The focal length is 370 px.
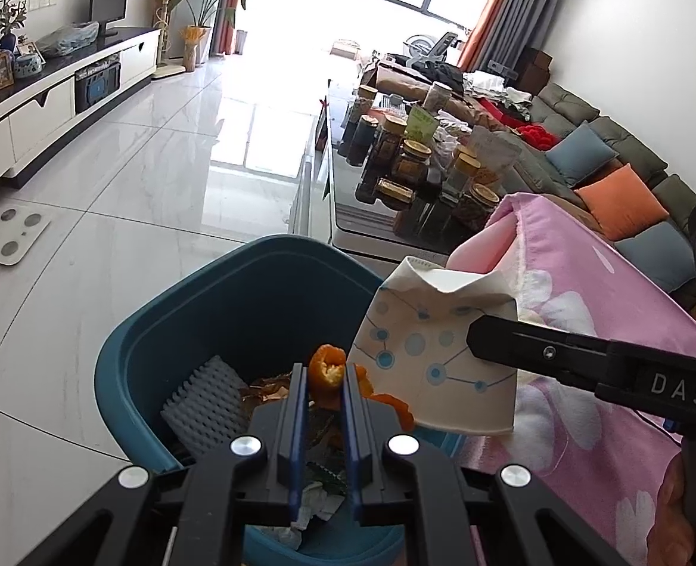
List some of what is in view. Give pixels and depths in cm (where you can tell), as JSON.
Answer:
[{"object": "TV cabinet", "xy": [20, 129]}, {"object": "white foam net", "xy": [202, 404]}, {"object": "white scale", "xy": [11, 233], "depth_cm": 84.2}, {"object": "pink flowered cloth", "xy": [586, 314]}, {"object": "teal trash bin", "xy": [199, 308]}, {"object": "orange peel", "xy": [327, 368], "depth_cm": 12.5}]

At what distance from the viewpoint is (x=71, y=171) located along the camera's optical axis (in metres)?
1.148

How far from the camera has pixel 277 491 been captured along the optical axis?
0.067 meters

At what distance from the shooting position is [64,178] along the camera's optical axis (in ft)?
3.632

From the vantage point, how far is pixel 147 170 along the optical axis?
51.40 inches

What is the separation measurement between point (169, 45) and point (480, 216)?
2691 millimetres

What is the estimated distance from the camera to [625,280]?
1.069ft

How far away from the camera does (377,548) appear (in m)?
0.125

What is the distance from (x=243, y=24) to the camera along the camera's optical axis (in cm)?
292.2

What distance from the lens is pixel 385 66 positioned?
2188 mm

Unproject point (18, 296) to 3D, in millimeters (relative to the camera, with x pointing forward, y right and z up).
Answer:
(728, -936, -41)

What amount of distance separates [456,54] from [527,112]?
1.181 metres

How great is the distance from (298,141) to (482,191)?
129.2 centimetres

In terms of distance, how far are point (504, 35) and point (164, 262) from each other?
3.370 meters

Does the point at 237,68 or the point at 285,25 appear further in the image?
the point at 285,25

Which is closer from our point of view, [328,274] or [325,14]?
[328,274]

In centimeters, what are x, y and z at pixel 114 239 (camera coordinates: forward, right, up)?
(100.3, -75.2, 14.0)

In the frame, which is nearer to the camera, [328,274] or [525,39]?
[328,274]
